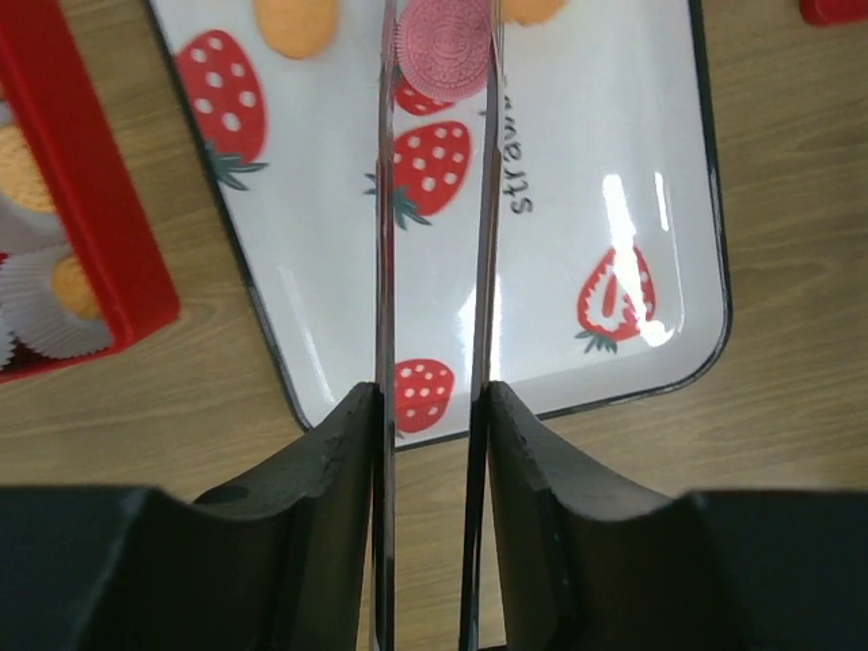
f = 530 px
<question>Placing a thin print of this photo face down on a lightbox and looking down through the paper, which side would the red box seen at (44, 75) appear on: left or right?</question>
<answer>right</answer>
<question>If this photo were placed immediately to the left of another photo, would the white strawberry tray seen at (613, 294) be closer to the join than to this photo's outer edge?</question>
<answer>yes</answer>
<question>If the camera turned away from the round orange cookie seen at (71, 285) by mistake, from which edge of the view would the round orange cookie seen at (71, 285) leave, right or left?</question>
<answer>left</answer>
